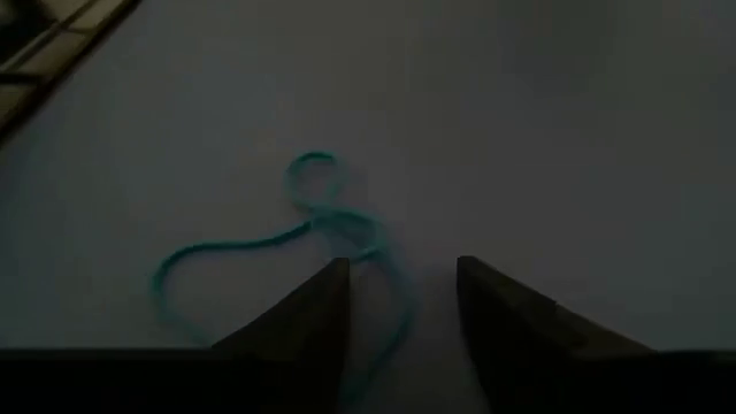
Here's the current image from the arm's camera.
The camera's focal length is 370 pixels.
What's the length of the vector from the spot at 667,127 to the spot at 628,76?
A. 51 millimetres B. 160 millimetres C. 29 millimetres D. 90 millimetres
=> C
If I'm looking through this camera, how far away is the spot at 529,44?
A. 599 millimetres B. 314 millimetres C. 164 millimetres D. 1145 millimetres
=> C
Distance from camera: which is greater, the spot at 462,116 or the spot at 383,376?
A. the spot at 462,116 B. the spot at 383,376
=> A
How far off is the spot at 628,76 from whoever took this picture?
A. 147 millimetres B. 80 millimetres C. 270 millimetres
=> A
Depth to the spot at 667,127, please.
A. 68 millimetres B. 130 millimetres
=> B
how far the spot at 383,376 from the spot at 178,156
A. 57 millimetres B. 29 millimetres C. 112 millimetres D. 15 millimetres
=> C
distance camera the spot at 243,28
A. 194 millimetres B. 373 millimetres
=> A
